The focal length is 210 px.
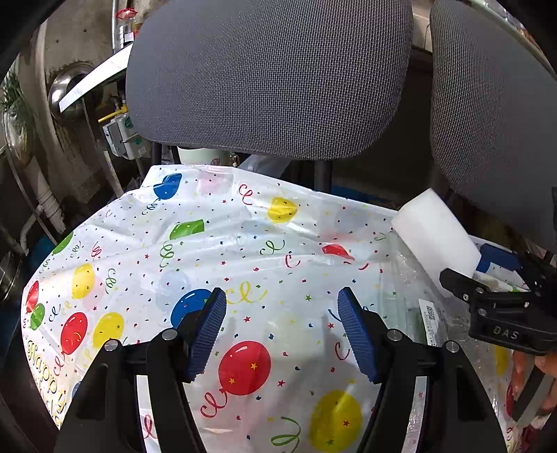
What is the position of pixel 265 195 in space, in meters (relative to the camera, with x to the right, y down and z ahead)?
(-0.020, -0.055, 0.273)

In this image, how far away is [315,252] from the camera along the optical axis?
218 mm

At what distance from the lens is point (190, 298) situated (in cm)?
17.6

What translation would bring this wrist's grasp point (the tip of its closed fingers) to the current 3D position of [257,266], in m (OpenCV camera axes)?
(-0.021, -0.008, 0.070)

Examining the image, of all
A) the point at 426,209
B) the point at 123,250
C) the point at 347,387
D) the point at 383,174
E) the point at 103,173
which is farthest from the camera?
the point at 103,173

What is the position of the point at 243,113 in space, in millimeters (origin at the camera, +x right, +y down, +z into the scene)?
(-38, -129, 193)

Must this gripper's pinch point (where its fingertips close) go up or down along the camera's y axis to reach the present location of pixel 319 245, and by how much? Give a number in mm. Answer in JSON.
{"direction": "up", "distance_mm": 27}

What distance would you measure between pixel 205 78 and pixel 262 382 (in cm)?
29.3

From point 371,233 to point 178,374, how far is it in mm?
236

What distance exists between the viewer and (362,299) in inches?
6.73

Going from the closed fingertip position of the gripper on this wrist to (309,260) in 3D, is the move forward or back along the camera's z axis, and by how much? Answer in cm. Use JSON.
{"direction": "forward", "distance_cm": 7.2}

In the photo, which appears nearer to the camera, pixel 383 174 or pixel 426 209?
pixel 426 209

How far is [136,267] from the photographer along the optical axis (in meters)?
0.194

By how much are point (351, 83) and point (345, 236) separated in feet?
0.551

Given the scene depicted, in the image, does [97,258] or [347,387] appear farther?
[97,258]

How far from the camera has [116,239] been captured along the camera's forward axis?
8.63 inches

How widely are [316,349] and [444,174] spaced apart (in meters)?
0.212

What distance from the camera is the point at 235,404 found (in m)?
0.108

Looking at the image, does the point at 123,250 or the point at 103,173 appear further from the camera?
the point at 103,173

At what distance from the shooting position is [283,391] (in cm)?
11.6

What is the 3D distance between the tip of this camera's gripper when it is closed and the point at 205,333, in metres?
0.058

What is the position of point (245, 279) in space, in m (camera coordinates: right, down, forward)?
(-0.031, 0.037, 0.190)

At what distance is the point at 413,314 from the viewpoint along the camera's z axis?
15.7 cm

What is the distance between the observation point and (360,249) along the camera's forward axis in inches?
9.04

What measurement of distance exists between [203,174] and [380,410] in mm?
317

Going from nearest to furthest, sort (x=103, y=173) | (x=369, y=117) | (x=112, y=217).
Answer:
(x=369, y=117) < (x=112, y=217) < (x=103, y=173)

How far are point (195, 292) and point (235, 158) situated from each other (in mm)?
606
